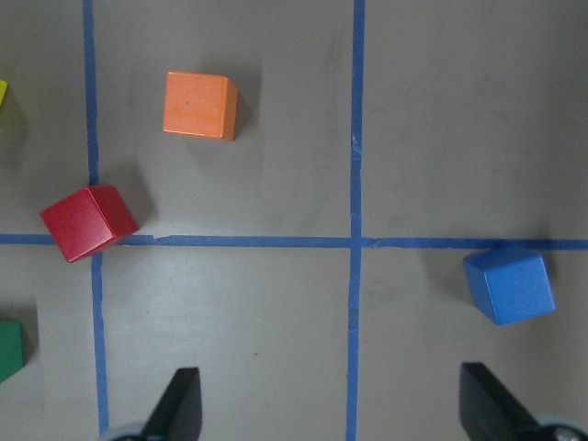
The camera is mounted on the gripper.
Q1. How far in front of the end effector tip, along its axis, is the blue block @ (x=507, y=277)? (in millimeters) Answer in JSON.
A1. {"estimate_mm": 184}

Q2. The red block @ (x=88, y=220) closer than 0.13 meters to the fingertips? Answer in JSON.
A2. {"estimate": false}

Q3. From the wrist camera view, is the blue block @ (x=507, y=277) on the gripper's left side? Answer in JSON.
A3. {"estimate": false}

